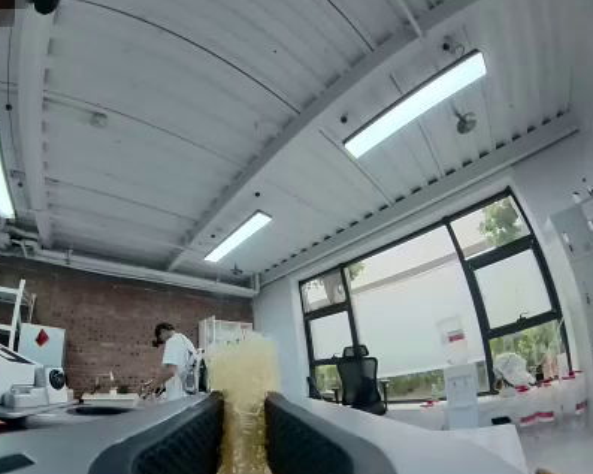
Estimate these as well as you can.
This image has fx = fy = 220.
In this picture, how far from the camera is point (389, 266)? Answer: 344.8 centimeters.
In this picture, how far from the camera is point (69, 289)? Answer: 217.6 centimeters.
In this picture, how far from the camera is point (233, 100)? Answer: 168.7 centimeters.
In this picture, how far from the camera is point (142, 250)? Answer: 305.7 centimeters.
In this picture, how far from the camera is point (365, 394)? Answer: 243.3 centimeters.
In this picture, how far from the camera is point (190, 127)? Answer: 177.2 centimeters.
